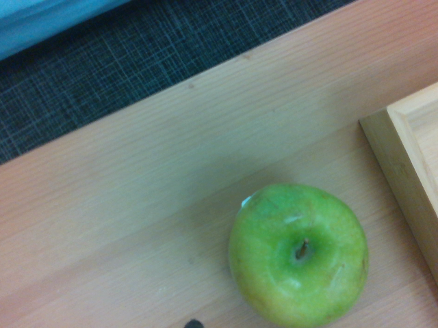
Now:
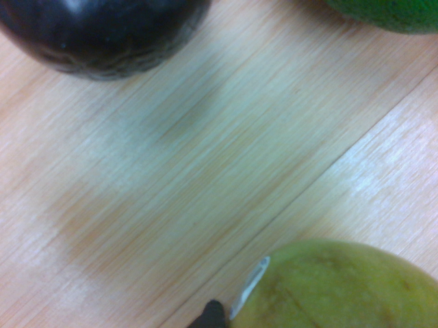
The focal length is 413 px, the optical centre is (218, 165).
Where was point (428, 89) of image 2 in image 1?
out of view
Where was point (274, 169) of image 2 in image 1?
out of view
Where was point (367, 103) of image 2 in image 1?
out of view
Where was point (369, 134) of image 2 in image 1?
out of view
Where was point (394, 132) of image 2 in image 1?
out of view
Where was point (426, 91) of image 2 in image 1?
out of view
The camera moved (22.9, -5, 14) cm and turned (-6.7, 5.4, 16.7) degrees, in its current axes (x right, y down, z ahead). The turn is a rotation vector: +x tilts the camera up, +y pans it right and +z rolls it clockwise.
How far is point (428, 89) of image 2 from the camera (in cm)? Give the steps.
In image 1: out of view, so can't triangulate
Estimated depth: about 14.8 cm
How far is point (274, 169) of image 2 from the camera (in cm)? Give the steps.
In image 1: out of view, so can't triangulate
Estimated depth: about 14.2 cm
